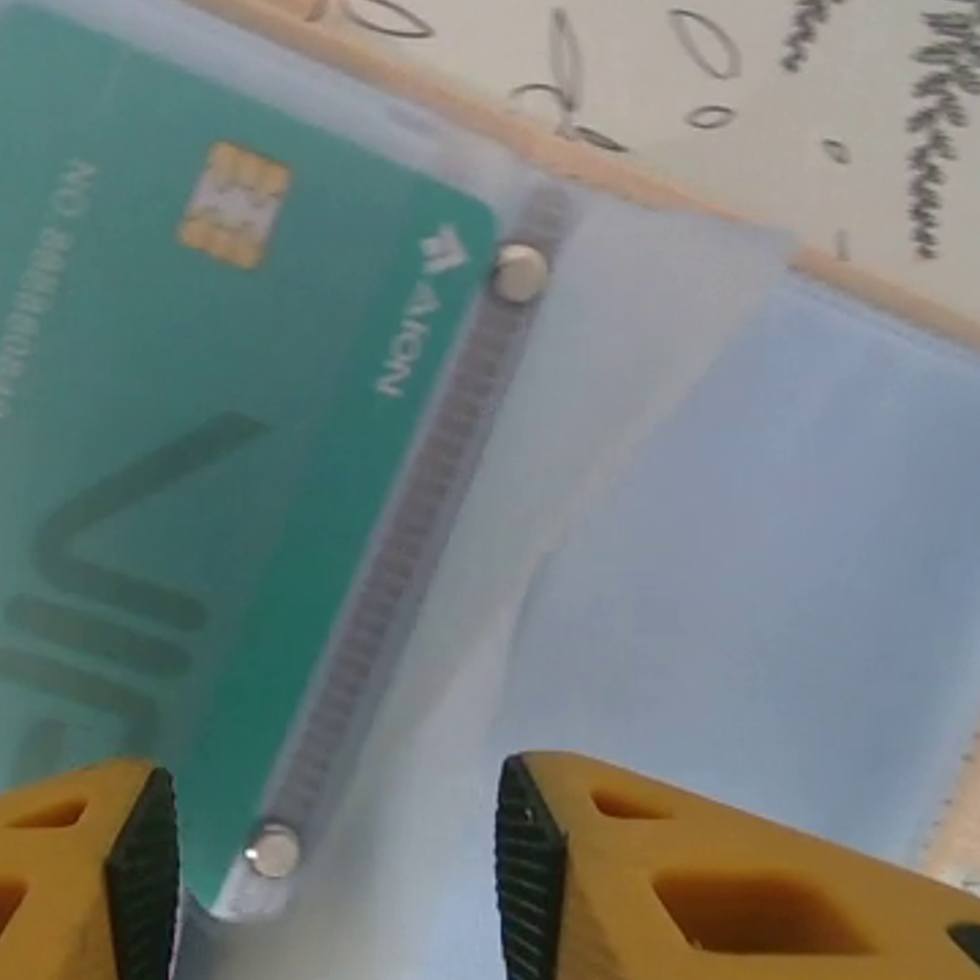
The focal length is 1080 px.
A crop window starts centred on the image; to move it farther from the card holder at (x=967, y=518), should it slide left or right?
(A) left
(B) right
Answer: (A) left
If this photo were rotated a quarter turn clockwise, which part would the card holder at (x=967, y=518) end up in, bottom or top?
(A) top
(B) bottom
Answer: (B) bottom
